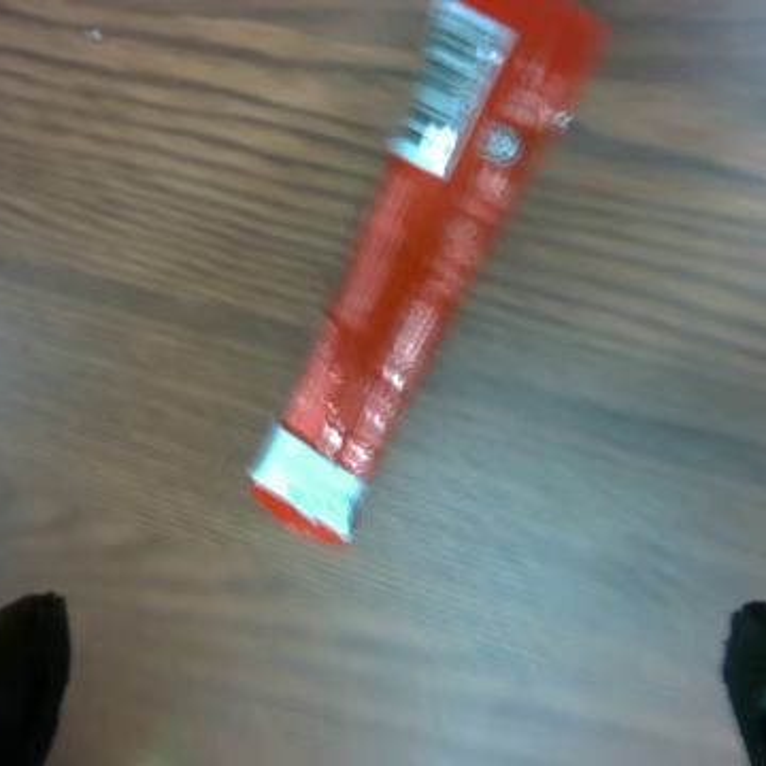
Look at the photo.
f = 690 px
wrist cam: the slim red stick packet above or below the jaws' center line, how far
Up 74 mm

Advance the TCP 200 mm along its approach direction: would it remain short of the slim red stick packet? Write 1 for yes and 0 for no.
0

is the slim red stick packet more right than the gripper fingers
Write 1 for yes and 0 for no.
1

